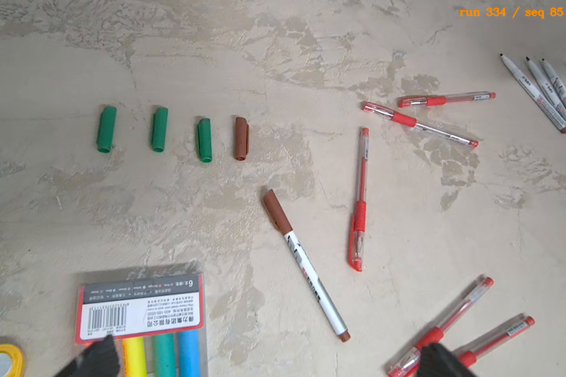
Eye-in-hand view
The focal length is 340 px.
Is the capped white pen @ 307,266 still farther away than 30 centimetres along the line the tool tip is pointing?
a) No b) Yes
a
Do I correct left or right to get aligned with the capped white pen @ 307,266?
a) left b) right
b
